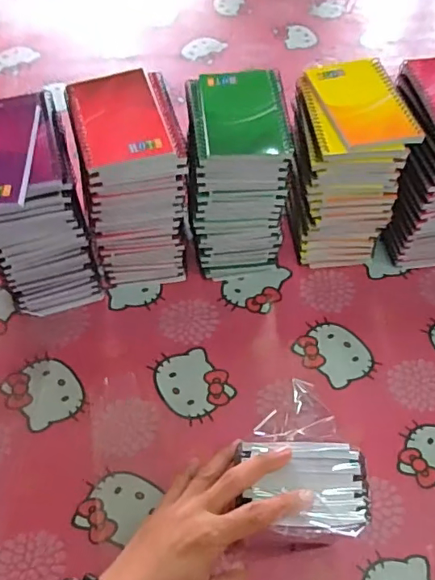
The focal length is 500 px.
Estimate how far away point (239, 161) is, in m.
0.525
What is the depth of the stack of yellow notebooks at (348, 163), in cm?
58.7
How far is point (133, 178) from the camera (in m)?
0.504
